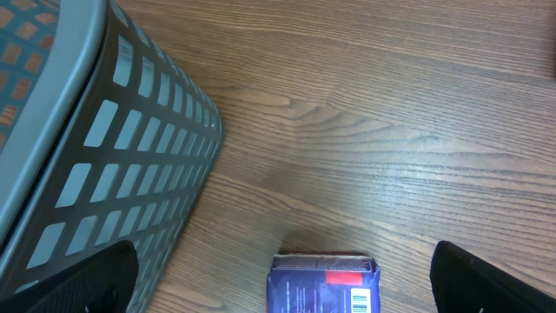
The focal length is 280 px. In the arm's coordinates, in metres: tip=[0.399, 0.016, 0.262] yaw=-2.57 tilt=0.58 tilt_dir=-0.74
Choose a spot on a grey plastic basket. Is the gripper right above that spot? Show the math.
Grey plastic basket: pixel (113, 144)
Spot straight below the gripper: (313, 204)
Gap right in the picture: about -0.109 m
Gap up in the picture: about 0.047 m
Picture right, in the arm's axes = (cos(yaw), sin(yaw)) = (cos(-2.57), sin(-2.57)) = (-0.841, -0.541)
Picture up, in the arm's axes = (-sin(yaw), cos(yaw)) = (0.541, -0.841)
Move = gap right * picture right + gap up * picture up = -0.109 * (-0.841, -0.541) + 0.047 * (0.541, -0.841) = (0.117, 0.019) m
Goal = tip + move = (0.399, 0.016) + (0.117, 0.019) = (0.516, 0.035) m
Distance to move = sqrt(0.117^2 + 0.019^2) = 0.119 m
Lined up (within 0.02 m)? 0.119 >= 0.02, so no
